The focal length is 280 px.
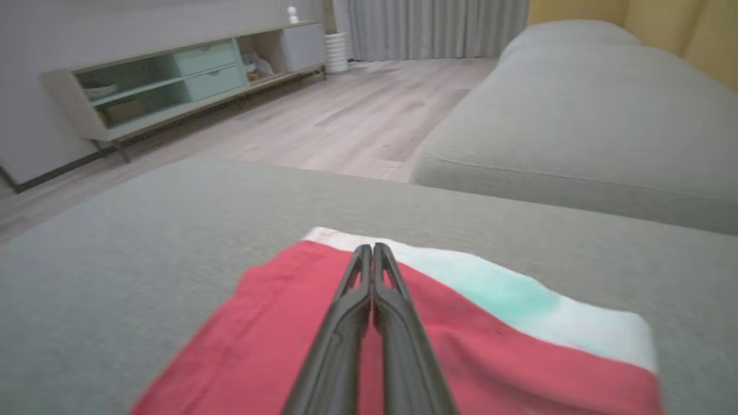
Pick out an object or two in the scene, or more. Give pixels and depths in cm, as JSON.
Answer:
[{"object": "cabinet", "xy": [172, 75], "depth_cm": 169.5}]

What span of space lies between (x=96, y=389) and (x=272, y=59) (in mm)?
2768

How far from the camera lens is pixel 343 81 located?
265.0 cm

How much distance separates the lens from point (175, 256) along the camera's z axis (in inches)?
9.10

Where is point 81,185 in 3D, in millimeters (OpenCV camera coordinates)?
(-1478, -230, 1393)

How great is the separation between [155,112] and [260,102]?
32.79 inches

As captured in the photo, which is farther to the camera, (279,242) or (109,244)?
(109,244)

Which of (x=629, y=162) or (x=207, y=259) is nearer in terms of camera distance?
(x=207, y=259)

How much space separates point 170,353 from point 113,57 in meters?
2.099

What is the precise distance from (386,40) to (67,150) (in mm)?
3143

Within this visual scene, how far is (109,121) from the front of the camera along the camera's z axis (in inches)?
60.95

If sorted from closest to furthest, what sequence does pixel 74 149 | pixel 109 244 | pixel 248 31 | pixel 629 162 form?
pixel 109 244, pixel 629 162, pixel 74 149, pixel 248 31

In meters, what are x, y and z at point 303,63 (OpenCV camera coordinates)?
(-0.572, -1.457, 2.441)

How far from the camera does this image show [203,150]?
5.140ft

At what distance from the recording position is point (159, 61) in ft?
5.458

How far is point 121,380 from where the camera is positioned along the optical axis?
149 mm

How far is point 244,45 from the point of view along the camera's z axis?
88.51 inches

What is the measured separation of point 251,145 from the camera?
5.030ft
